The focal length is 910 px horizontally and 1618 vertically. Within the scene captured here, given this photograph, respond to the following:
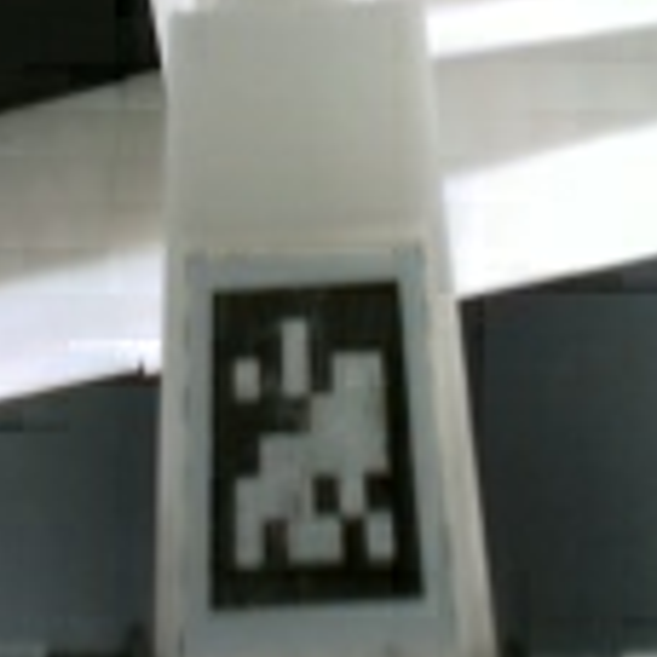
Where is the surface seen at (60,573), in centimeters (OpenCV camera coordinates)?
(-8.4, 4.3, 28.4)

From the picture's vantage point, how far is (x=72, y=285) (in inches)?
6.91

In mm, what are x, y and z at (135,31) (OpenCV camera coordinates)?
(-41, -35, 187)

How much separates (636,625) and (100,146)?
7.82 inches

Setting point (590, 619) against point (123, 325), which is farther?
point (590, 619)

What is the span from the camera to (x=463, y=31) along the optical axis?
0.511ft

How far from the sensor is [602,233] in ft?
0.562

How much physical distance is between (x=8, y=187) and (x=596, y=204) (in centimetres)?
11.7

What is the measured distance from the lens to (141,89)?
19.0 cm

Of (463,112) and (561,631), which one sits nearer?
(463,112)

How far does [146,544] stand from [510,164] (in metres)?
0.152

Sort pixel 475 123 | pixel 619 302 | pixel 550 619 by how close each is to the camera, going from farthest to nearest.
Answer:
pixel 550 619 → pixel 619 302 → pixel 475 123

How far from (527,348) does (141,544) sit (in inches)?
4.73

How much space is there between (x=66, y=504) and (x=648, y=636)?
7.27 inches

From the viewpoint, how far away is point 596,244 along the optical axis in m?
0.173

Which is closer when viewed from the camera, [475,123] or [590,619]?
[475,123]

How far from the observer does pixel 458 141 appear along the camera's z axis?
0.546 ft

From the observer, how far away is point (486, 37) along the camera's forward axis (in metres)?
0.157

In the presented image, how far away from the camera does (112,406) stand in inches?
9.67

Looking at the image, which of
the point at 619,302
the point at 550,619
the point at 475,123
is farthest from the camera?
the point at 550,619

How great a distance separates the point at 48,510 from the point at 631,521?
0.170 meters

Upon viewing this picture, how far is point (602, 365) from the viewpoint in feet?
0.789

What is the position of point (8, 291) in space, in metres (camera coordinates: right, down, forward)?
(-0.063, -0.004, 0.176)
